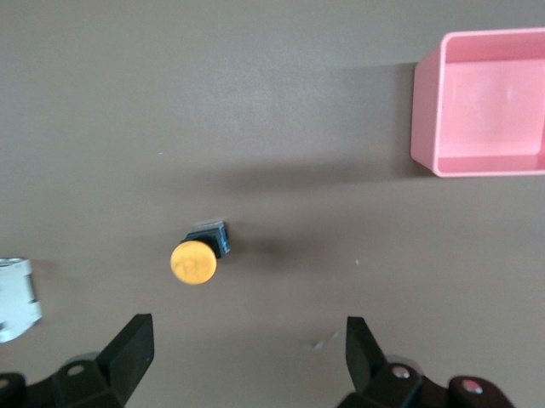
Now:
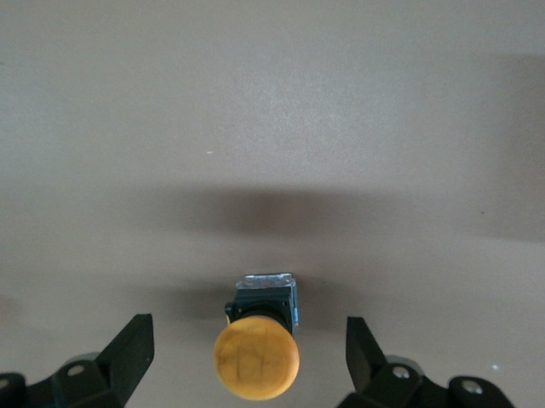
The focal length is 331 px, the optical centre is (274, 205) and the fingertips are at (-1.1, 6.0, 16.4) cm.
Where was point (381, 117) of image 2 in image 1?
[260, 118]
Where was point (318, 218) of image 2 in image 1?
[234, 185]
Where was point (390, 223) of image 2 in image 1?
[278, 182]
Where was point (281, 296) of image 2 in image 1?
[212, 232]
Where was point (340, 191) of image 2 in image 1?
[244, 166]
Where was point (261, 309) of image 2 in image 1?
[197, 238]
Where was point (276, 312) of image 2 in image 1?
[206, 240]
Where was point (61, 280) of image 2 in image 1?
[83, 244]
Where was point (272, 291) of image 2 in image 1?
[207, 230]
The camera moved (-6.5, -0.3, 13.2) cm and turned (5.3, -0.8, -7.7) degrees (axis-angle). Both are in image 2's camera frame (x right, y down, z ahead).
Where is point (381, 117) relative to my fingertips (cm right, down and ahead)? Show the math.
Match in image 1: (260, 118)
Lens distortion: small
Without the rotation = (260, 118) rotated by (-5.3, 0.8, 7.7) degrees = (274, 149)
Disparity in x = 274 - 381 = -107 px
Pixels from centre = 274 - 274 = 0 px
Depth = (focal length × move right - pixels from centre × move ahead) / disparity = (331 × (-6.5) - 0 × 13.2) / (-107) = (-2151.5 - 0) / (-107) = -2151.5 / (-107) = 20.1 cm
Right of the camera = (x - centre x) × depth / focal length = (381 - 274) × 20.1 / 331 = 6.5 cm
Down from the camera = (y - centre y) × depth / focal length = (117 - 205) × 20.1 / 331 = -5.3 cm
Offset = (right, down, depth) - fingertips = (6.5, -5.3, 20.1) - (-1.1, 6.0, 16.4) = (7.6, -11.3, 3.7) cm
Is that point where the fingertips would close? no
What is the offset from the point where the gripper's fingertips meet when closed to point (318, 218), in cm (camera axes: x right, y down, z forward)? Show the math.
Match in image 1: (234, 185)
Lens distortion: small
Without the rotation = (234, 185) rotated by (-5.3, 0.8, 7.7) degrees = (240, 211)
Disparity in x = 240 - 318 = -78 px
Pixels from centre = 240 - 274 = -34 px
Depth = (focal length × move right - pixels from centre × move ahead) / disparity = (331 × (-6.5) - (-34) × 13.2) / (-78) = (-2151.5 - (-448.8)) / (-78) = -1702.7 / (-78) = 21.8 cm
Right of the camera = (x - centre x) × depth / focal length = (318 - 274) × 21.8 / 331 = 2.9 cm
Down from the camera = (y - centre y) × depth / focal length = (218 - 205) × 21.8 / 331 = 0.9 cm
Offset = (right, down, depth) - fingertips = (2.9, 0.9, 21.8) - (-1.1, 6.0, 16.4) = (4.0, -5.1, 5.4) cm
Is that point where the fingertips would close? no
